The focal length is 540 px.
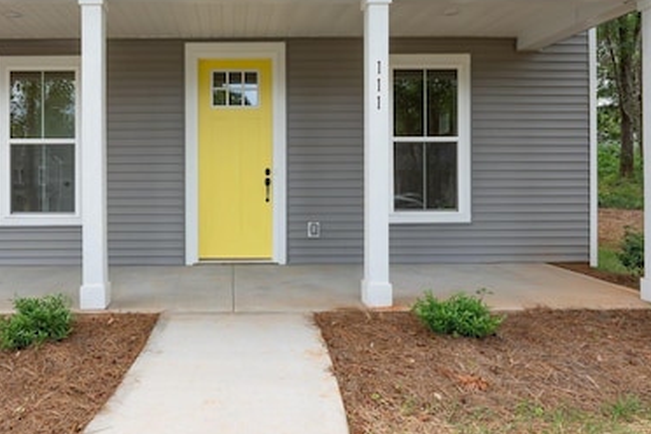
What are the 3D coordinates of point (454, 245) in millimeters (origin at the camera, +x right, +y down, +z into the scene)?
(1388, 303, 6414)

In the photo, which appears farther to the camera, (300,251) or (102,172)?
(300,251)

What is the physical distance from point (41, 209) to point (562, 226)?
5.86 meters

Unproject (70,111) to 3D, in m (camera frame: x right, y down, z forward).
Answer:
(-2.85, -1.18, 5.61)

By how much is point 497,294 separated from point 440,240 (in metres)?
1.41

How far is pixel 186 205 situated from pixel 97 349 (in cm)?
269

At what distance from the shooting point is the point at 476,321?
3789 millimetres

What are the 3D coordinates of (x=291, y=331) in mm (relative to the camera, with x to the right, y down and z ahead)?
(-256, 790, 3831)

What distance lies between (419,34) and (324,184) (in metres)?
1.93

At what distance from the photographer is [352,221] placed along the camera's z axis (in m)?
6.20

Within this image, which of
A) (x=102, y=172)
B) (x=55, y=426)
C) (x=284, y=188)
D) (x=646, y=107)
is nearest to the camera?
(x=55, y=426)

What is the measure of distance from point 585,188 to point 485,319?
3.50 metres

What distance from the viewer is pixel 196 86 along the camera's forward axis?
5731 mm

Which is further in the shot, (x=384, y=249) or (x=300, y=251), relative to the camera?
(x=300, y=251)

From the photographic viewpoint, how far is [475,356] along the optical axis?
3562 millimetres

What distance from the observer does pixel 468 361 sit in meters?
3.47

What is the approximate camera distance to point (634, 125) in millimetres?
18509

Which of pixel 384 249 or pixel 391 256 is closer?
pixel 384 249

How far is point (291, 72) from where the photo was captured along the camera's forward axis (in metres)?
5.91

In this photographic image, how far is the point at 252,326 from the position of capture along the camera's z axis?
12.8 ft

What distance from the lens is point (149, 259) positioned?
5811 millimetres

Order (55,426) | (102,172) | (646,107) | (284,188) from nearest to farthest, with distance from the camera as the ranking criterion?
(55,426)
(102,172)
(646,107)
(284,188)

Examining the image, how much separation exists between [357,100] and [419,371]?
356 centimetres
